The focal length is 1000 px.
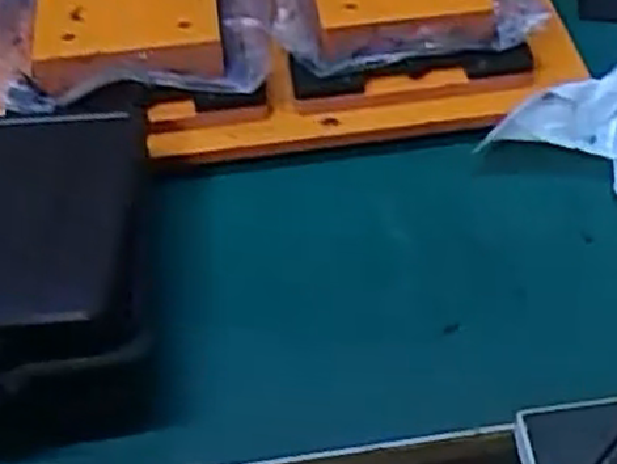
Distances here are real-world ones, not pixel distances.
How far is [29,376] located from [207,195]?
16.3 centimetres

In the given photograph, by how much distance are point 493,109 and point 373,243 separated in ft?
0.39

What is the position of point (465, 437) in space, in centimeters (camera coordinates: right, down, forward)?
(7.2, 9.5, 45.1)

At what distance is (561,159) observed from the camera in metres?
0.58

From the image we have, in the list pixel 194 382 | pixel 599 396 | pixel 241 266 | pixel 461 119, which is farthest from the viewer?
pixel 461 119

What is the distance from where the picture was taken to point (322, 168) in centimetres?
59.6

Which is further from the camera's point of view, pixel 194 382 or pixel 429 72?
pixel 429 72

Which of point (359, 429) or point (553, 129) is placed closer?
point (359, 429)

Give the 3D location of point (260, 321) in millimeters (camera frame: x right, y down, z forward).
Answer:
(-24, 46, 517)

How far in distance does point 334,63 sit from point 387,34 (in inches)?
1.40

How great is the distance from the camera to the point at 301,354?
19.68 inches

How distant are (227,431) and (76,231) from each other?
0.14 metres

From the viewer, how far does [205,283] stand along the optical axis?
0.53 metres

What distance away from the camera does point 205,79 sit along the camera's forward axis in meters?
0.57

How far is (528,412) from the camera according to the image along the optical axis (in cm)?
43.8

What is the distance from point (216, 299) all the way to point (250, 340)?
1.31 inches

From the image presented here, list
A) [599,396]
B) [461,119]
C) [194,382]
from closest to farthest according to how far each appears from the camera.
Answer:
1. [599,396]
2. [194,382]
3. [461,119]

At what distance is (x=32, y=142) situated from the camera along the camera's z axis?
56.4cm

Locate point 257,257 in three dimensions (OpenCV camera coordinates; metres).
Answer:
(-0.027, 0.014, 0.547)

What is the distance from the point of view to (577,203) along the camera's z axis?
21.74 inches

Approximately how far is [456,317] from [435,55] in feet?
0.57

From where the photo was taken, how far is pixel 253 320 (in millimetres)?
518
